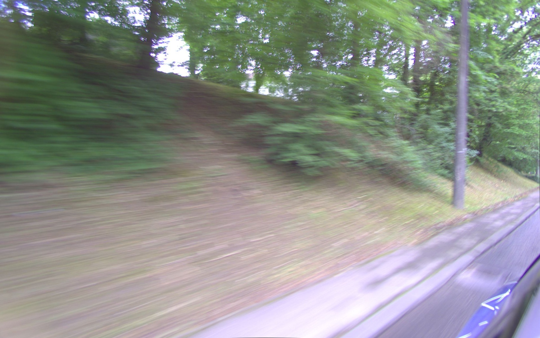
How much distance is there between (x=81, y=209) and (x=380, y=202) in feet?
21.3

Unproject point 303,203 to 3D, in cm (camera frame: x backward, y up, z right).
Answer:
(-574, -75, 75)

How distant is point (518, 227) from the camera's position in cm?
709

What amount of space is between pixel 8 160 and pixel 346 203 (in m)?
5.99

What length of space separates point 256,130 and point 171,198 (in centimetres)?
406

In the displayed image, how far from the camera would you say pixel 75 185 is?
3.72 m

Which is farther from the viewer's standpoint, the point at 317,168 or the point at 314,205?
the point at 317,168

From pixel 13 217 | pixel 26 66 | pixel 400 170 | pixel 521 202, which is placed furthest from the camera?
pixel 521 202

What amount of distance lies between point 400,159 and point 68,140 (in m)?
8.99

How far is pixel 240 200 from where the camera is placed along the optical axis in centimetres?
494

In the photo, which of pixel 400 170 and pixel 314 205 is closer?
pixel 314 205

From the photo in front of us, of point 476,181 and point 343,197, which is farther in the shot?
point 476,181

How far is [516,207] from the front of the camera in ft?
33.8

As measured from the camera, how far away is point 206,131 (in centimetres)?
667

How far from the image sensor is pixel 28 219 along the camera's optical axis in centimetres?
309

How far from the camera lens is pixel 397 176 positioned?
9639 mm

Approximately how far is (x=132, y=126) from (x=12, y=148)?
5.26 ft

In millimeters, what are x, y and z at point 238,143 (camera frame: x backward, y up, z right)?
(-6805, 516, -678)

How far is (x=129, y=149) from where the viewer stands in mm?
4342

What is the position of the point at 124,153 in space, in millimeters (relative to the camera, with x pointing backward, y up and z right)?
(-4153, 169, -2109)

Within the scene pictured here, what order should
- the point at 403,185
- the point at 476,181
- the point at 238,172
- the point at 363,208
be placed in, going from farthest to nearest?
the point at 476,181 → the point at 403,185 → the point at 363,208 → the point at 238,172

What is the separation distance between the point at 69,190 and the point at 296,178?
4.22m

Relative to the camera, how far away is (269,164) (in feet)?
21.0
